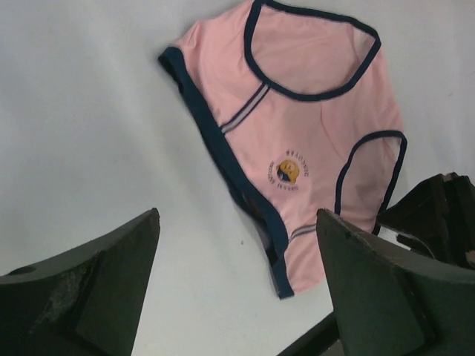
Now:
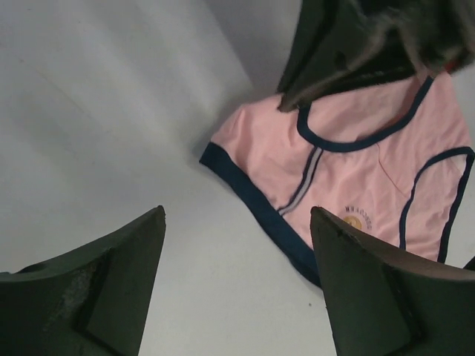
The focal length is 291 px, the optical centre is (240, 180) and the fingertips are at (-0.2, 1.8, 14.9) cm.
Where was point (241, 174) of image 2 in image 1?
[192, 81]
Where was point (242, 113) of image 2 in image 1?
[197, 26]
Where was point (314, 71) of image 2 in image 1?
out of view
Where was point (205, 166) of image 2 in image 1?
[160, 62]
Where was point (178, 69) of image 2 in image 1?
out of view
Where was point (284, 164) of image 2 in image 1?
[232, 87]
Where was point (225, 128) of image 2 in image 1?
[183, 35]
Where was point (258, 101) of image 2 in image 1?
[212, 18]
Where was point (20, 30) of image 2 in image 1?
out of view
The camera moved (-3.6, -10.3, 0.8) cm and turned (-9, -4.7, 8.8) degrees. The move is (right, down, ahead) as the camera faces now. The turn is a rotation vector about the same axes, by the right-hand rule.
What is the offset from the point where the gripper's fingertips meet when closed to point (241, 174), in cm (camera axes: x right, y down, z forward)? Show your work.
Same point in image 1: (192, 81)
Lens distortion: small
Without the rotation = (192, 81) rotated by (9, 4.7, -8.8) degrees = (195, 36)
Disparity in y = 36 - 174 = -138 px
Pixels from centre = 36 - 180 = -144 px
Depth = (focal length * move down - pixels from centre * move ahead) / disparity = (291 * (-10.3) - (-144) * 0.8) / (-138) = (-2997.3 - (-115.2)) / (-138) = -2882.1 / (-138) = 20.9 cm
Right of the camera = (x - centre x) * depth / focal length = (241 - 240) * 20.9 / 291 = 0.1 cm
Down from the camera = (y - centre y) * depth / focal length = (174 - 180) * 20.9 / 291 = -0.4 cm
Offset = (right, down, depth) - fingertips = (0.1, -0.4, 20.9) - (-0.2, 1.8, 14.9) = (0.3, -2.2, 6.0) cm
Between the fingers? no
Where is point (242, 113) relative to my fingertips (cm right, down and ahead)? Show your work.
Same point in image 1: (197, 26)
Lens distortion: small
Without the rotation = (197, 26) rotated by (9, 4.7, -8.8) degrees = (189, -28)
Disparity in y = -28 - 113 = -141 px
Pixels from centre = -28 - 180 = -208 px
Depth = (focal length * move down - pixels from centre * move ahead) / disparity = (291 * (-10.3) - (-208) * 0.8) / (-141) = (-2997.3 - (-166.4)) / (-141) = -2830.9 / (-141) = 20.1 cm
Right of the camera = (x - centre x) * depth / focal length = (242 - 240) * 20.1 / 291 = 0.1 cm
Down from the camera = (y - centre y) * depth / focal length = (113 - 180) * 20.1 / 291 = -4.6 cm
Offset = (right, down, depth) - fingertips = (0.1, -4.6, 20.1) - (-0.2, 1.8, 14.9) = (0.3, -6.4, 5.2) cm
Between the fingers? no
